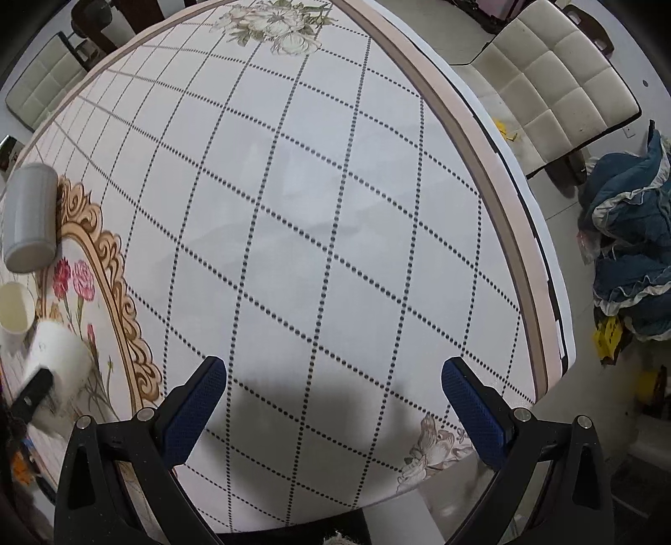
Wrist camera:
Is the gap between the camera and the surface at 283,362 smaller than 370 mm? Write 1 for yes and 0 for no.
1
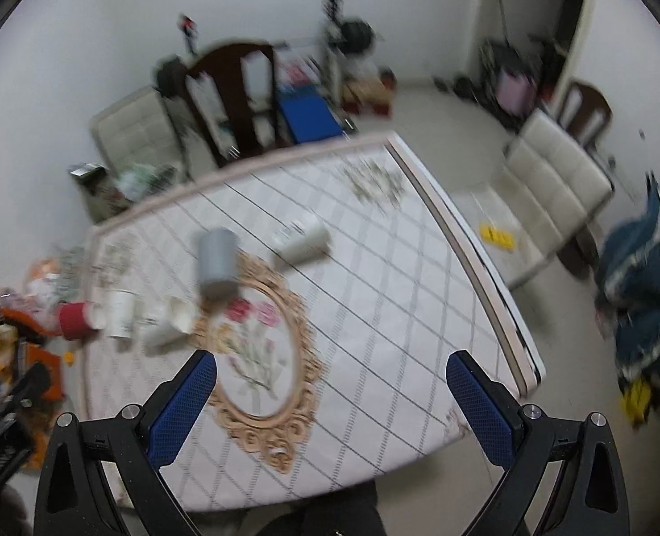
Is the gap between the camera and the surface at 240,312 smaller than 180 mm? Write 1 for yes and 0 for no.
0
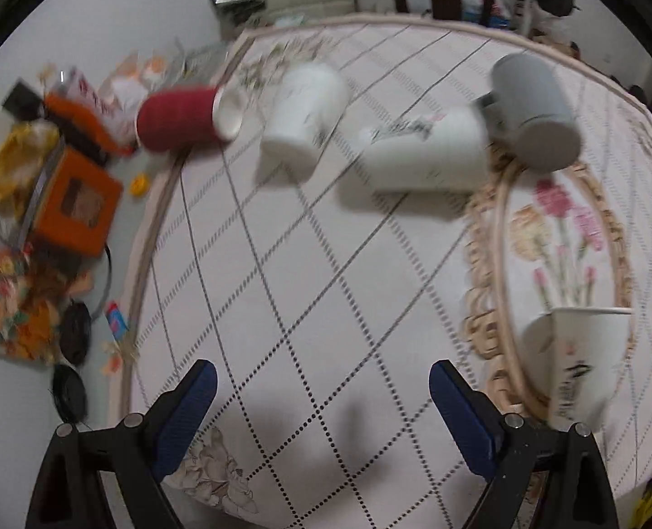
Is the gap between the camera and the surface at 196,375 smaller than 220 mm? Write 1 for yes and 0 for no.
1
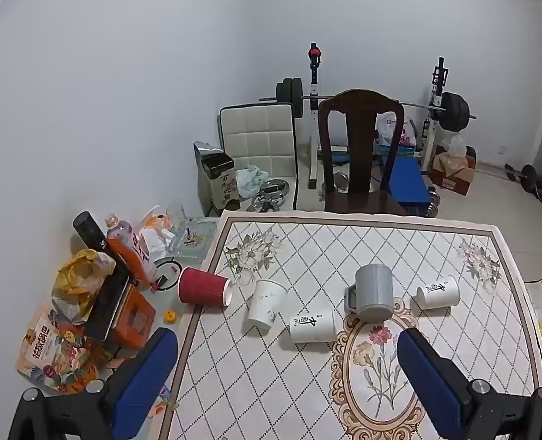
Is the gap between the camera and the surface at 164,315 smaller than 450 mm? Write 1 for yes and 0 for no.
0
